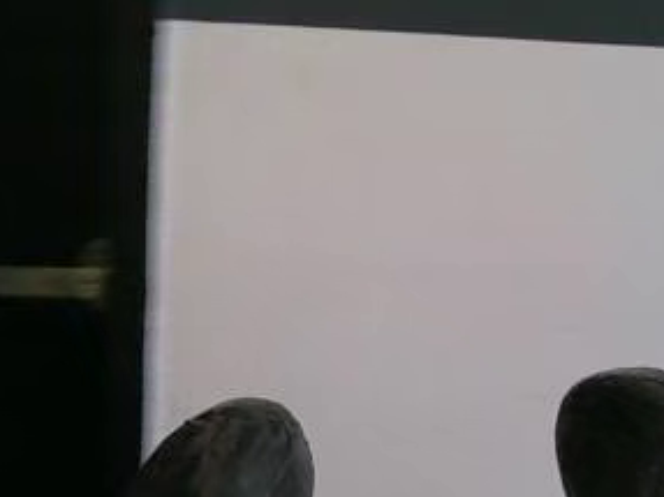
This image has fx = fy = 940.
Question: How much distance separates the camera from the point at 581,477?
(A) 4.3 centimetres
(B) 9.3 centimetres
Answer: B

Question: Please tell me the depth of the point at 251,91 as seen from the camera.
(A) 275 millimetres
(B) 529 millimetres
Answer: B

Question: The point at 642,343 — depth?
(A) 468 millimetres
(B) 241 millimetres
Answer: A

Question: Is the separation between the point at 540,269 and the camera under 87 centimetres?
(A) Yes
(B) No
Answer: A

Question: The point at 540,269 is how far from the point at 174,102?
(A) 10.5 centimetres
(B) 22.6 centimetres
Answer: B

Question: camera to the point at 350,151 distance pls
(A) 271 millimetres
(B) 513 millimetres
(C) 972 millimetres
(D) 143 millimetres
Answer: B

